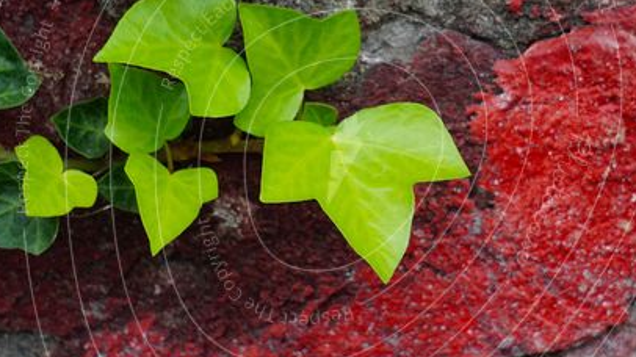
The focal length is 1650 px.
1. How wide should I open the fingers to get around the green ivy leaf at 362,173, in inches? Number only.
2.2
